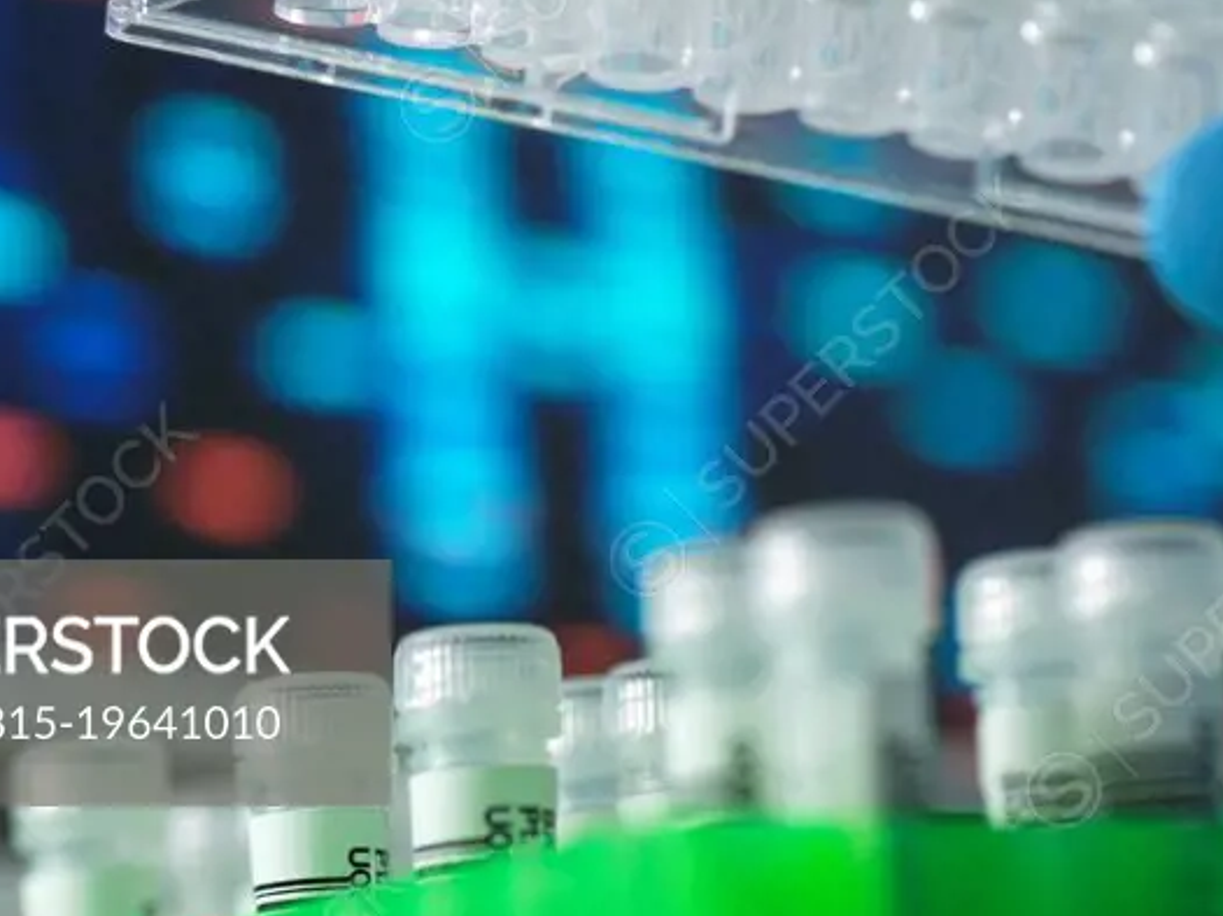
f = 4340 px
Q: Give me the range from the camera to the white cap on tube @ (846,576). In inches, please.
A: roughly 11.0 inches
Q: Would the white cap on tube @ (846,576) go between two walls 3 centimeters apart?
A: yep
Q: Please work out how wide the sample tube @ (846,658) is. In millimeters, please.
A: roughly 10 millimeters
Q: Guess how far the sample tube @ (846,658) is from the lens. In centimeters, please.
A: roughly 27.9 centimeters
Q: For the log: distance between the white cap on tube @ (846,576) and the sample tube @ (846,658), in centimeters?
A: roughly 0.5 centimeters
